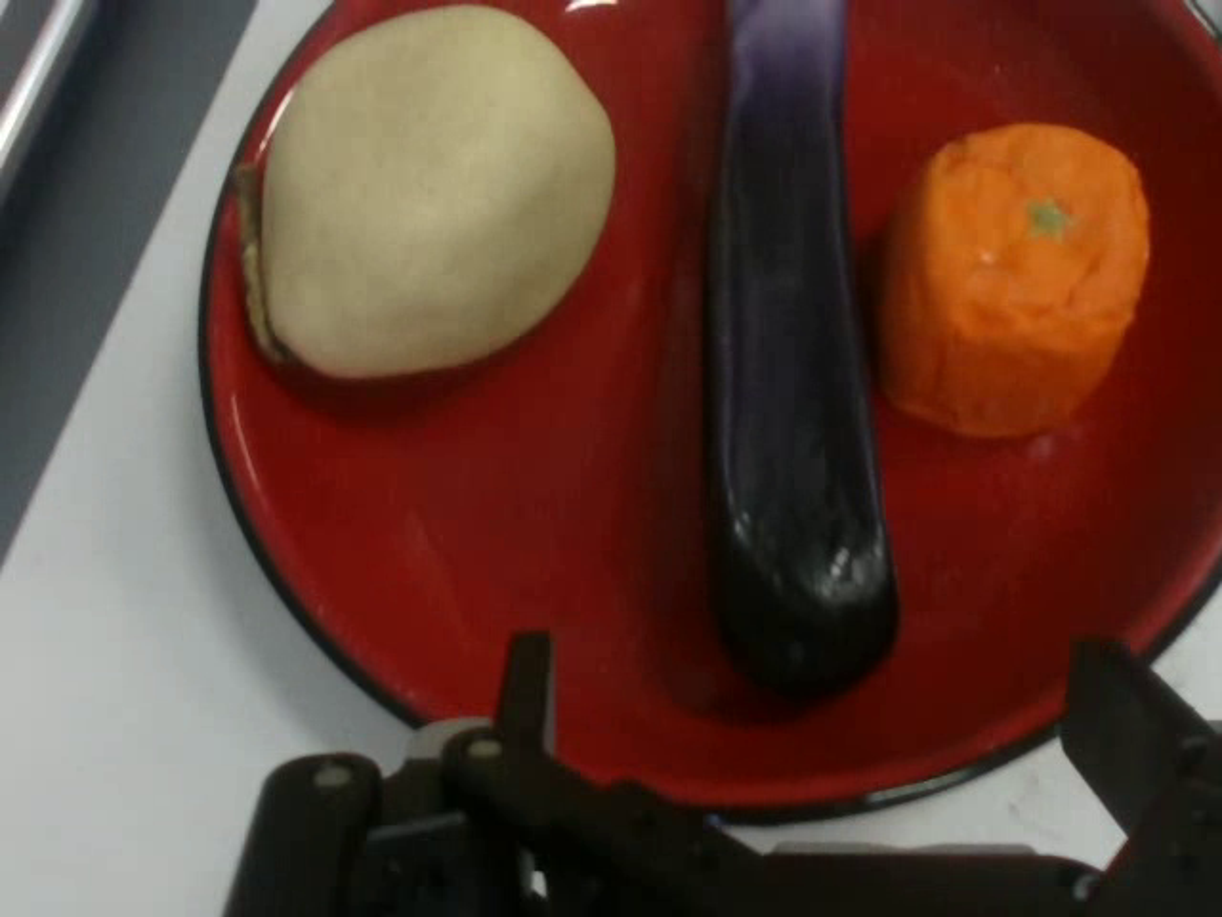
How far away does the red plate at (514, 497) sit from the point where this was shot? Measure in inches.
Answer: About 11.1 inches from the camera.
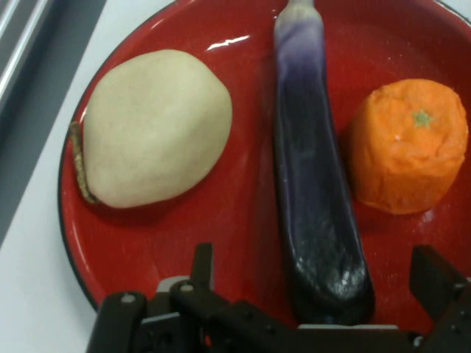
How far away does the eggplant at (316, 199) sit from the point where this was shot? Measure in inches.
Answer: About 8.4 inches from the camera.
